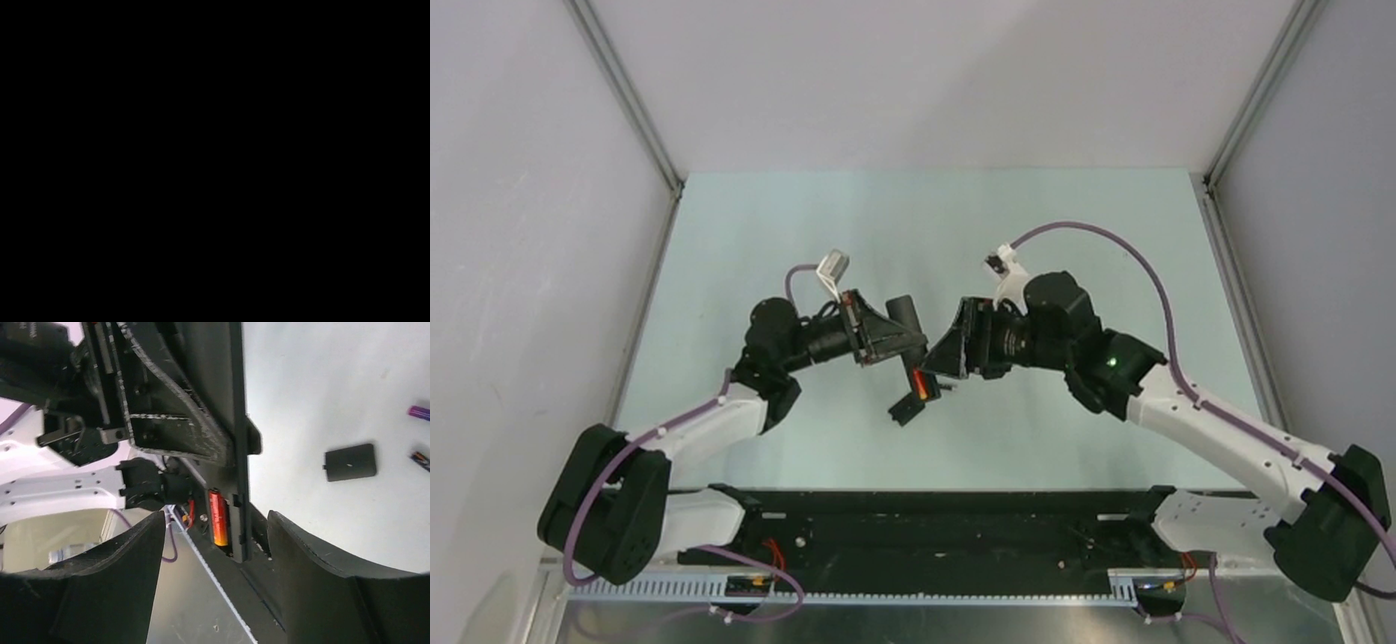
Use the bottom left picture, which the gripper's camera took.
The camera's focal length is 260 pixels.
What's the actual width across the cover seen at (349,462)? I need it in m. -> 0.037 m
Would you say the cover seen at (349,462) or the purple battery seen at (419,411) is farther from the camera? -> The cover
